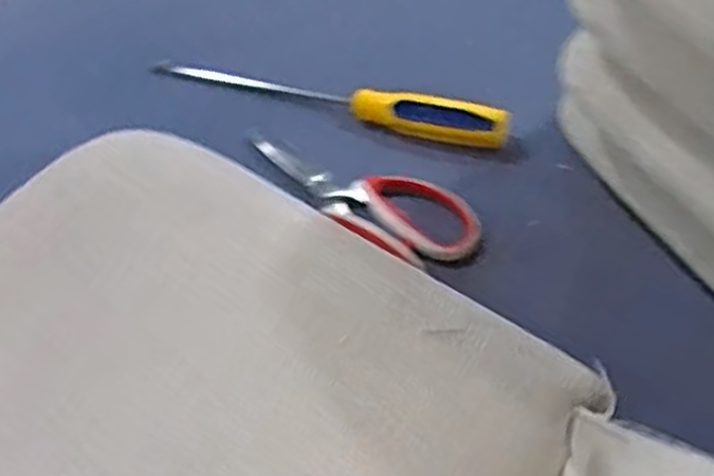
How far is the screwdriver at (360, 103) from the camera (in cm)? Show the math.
Edges: (152, 69), (510, 133)
True size across the line of sight ≈ 28.0 cm
Size in the image = sqrt((510 - 152)^2 + (133 - 69)^2) = 364 px
Focal length ≈ 820 px
Distance = focal length * true size / size in the image = 820 * 28.0 / 364 = 63.1 cm
